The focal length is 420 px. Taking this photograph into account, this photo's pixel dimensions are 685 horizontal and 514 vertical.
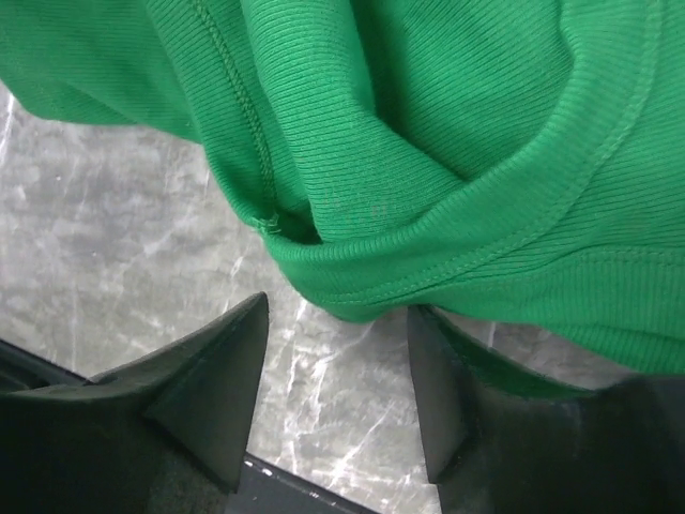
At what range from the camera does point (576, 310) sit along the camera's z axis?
4.61 inches

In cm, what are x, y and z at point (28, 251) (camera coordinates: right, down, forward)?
(-19.1, -0.2, 24.7)

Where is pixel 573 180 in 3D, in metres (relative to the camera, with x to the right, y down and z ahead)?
(0.052, -0.017, 0.097)

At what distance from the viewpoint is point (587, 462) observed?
0.136ft

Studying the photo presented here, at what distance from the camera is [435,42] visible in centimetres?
10.8

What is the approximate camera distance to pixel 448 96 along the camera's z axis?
0.109 metres

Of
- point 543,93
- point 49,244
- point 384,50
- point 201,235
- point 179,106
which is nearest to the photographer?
point 543,93

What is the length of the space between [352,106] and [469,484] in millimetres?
85

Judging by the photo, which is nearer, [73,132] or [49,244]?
[73,132]

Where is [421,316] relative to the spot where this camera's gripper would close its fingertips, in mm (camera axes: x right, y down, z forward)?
(26, -1, -28)

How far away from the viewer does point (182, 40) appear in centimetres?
14.4

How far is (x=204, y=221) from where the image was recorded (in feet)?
0.632

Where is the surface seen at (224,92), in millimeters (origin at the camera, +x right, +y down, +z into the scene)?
(-45, -57, 148)

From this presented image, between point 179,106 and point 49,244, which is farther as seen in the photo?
point 49,244

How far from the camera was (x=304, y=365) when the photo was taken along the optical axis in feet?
0.618

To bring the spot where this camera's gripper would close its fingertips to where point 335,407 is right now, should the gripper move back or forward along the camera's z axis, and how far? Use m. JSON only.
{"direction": "forward", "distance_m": 0.038}

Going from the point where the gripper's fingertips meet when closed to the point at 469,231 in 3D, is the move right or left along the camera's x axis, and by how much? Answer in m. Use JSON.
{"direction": "right", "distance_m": 0.035}

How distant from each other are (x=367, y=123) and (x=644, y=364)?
0.342 ft

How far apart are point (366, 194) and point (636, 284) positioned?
0.245 feet

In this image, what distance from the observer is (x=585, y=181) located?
98mm

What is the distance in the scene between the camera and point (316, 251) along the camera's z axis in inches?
4.82

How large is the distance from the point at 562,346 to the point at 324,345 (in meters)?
0.093

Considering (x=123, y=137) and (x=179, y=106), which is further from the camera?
(x=123, y=137)

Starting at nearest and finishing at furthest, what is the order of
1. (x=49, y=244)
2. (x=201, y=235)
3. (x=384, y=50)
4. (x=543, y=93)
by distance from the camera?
(x=543, y=93)
(x=384, y=50)
(x=201, y=235)
(x=49, y=244)

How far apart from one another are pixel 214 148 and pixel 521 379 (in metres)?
0.127

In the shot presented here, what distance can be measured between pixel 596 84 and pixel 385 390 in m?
0.133

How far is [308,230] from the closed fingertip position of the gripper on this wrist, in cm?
3.1
